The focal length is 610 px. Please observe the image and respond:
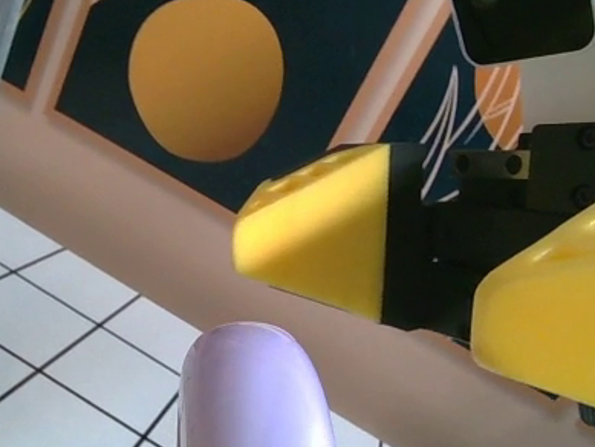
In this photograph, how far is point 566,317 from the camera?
9.4 cm

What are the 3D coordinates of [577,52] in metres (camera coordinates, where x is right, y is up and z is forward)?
(0.075, 0.045, 0.172)

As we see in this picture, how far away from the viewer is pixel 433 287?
0.207 metres

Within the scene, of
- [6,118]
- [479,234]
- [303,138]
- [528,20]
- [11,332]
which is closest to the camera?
[528,20]

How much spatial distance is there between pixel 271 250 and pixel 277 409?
98 mm

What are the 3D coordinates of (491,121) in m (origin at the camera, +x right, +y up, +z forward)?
(0.191, 0.099, 0.622)

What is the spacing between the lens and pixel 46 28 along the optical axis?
690mm

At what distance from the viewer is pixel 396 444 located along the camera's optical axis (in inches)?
27.69

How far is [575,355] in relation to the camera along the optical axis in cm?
9.5

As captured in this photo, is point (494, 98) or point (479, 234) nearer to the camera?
point (479, 234)

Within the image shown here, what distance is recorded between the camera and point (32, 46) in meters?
0.698

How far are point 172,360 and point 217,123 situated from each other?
0.874 ft

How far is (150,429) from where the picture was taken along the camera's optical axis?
1.531 ft

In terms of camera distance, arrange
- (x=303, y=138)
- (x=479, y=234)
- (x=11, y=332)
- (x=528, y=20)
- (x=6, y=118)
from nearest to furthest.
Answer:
(x=528, y=20) → (x=479, y=234) → (x=11, y=332) → (x=303, y=138) → (x=6, y=118)

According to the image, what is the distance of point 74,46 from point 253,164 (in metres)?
0.247

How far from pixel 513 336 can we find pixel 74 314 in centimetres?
52.2

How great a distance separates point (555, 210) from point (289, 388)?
0.118 metres

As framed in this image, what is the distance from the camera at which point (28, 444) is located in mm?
392

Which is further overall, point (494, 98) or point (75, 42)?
point (75, 42)

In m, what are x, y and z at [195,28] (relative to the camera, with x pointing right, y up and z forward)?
(-0.111, 0.208, 0.660)

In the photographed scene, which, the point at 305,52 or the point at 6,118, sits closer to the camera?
the point at 305,52

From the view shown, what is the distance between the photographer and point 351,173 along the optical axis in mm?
185

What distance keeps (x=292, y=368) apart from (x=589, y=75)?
0.438 feet
